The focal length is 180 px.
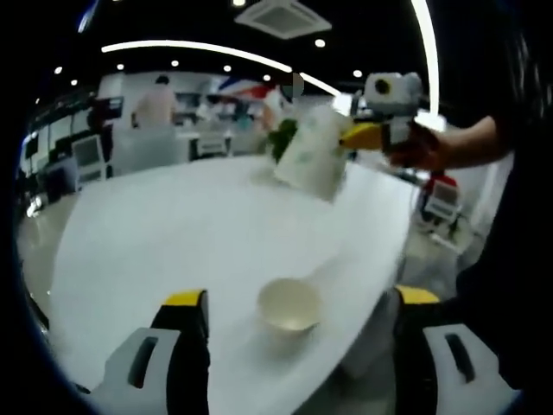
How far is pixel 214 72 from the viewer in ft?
12.249

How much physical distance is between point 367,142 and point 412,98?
13.3cm

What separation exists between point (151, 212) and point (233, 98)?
556.5cm

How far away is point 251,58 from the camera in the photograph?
2.887 m

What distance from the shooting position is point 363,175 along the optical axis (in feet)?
4.713

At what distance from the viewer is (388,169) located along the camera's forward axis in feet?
9.963

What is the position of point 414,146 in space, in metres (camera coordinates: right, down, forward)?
(0.165, -0.093, 0.207)

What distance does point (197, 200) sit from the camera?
1.902ft

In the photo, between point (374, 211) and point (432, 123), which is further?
point (432, 123)

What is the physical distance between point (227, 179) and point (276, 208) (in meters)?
0.348

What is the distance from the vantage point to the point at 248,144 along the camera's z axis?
252.1 cm

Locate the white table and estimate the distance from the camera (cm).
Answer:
(173, 233), 39.3 cm

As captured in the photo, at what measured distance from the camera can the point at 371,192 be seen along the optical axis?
1.022 metres

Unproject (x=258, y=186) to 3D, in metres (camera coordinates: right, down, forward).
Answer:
(-0.163, -0.116, 0.787)

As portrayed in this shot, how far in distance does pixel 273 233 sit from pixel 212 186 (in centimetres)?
39.7

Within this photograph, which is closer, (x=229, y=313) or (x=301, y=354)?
(x=301, y=354)

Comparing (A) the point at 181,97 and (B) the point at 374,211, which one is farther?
(A) the point at 181,97

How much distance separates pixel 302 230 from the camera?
52.6 cm
